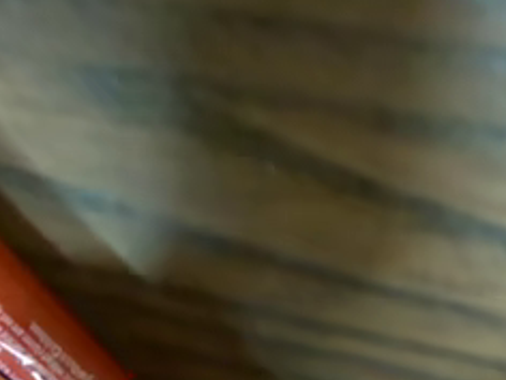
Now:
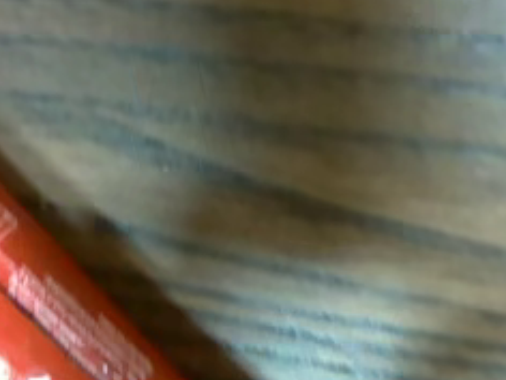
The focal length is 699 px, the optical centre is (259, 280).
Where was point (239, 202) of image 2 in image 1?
[358, 212]
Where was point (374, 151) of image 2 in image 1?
out of view
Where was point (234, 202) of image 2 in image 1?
[353, 212]
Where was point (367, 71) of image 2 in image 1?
out of view
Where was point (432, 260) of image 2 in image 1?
out of view
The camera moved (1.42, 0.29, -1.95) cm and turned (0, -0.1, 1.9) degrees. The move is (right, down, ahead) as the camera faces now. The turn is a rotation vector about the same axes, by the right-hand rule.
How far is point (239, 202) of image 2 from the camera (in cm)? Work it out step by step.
In image 1: (358, 212)
Lens distortion: small
Without the rotation = (358, 212) rotated by (0, 0.1, -1.9) degrees = (357, 209)
Shift in x = 357 - 239 = 118 px
Pixels from centre = 357 - 259 = 98 px
Depth = (focal length * move right - pixels from centre * move ahead) / shift = (699 * 1.42 - 98 * (-1.95)) / 118 = (992.58 - (-191.1)) / 118 = 1183.68 / 118 = 10.0 cm
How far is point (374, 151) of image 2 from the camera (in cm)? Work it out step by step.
In image 1: out of view, so can't triangulate
Estimated depth: about 9.5 cm
